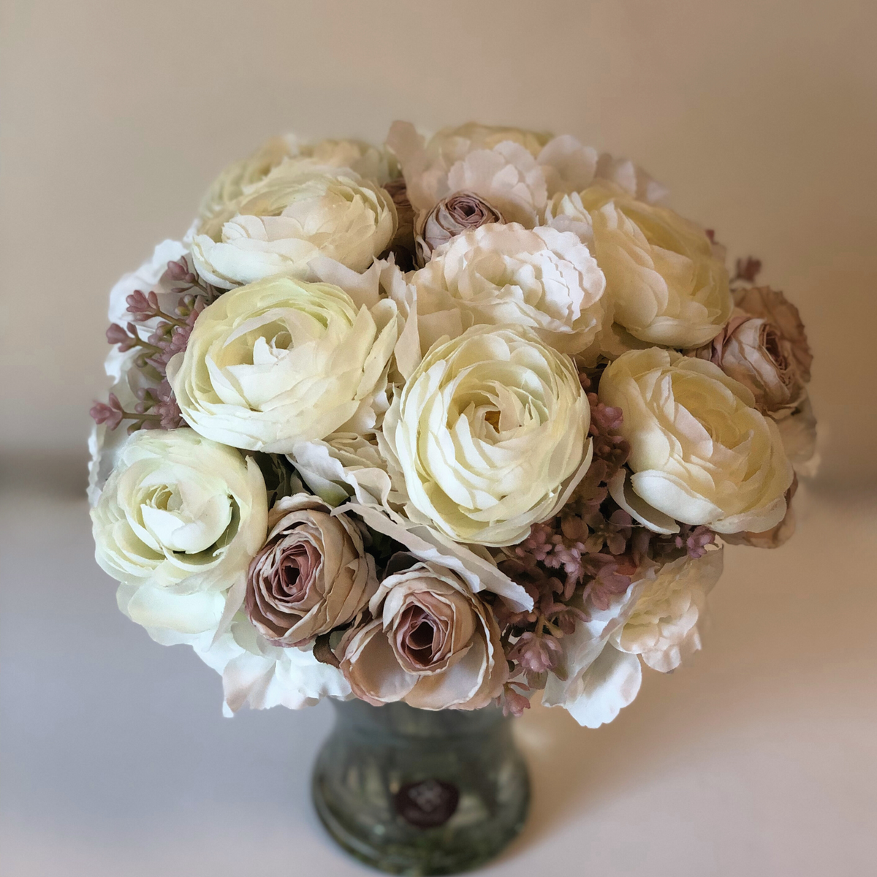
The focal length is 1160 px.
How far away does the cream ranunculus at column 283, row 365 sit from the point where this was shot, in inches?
14.4 inches
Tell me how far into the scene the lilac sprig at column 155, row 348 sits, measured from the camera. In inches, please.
16.9 inches
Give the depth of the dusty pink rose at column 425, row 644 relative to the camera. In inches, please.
14.6 inches
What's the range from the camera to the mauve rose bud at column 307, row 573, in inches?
14.2 inches
